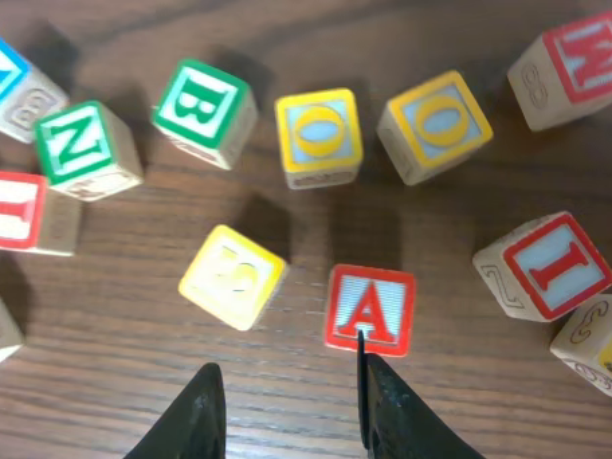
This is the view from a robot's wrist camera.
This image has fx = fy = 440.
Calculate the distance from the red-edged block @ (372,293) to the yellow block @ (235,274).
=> about 2.0 in
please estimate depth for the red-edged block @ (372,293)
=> about 6.1 in
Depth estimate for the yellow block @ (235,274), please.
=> about 6.3 in
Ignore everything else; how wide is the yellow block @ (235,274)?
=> about 1.2 in
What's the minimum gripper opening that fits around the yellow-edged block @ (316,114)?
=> about 1.2 in
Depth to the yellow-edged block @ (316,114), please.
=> about 6.5 in
